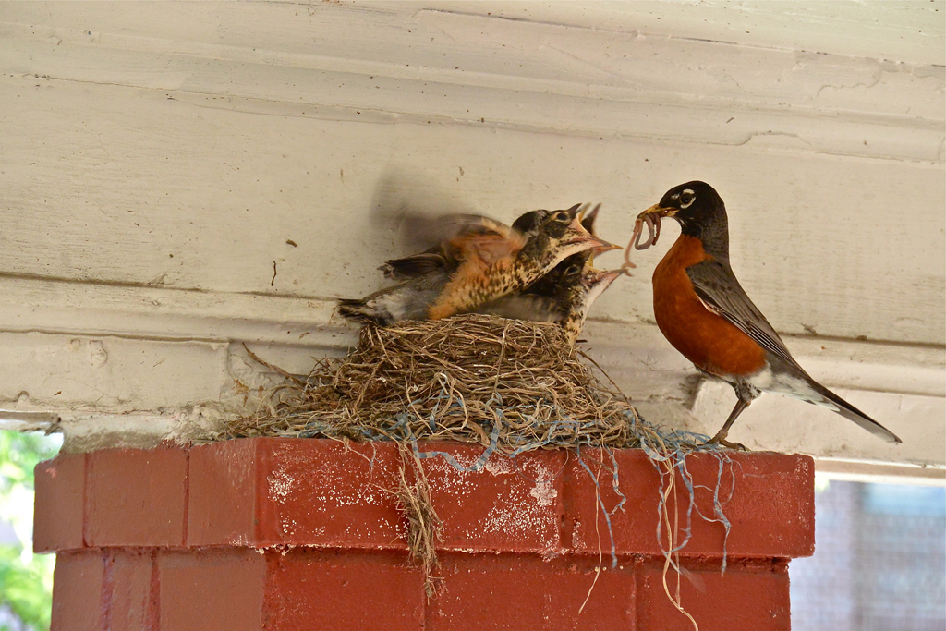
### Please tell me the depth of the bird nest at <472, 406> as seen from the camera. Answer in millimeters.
858 mm.

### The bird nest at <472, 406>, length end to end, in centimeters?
32.0 cm.

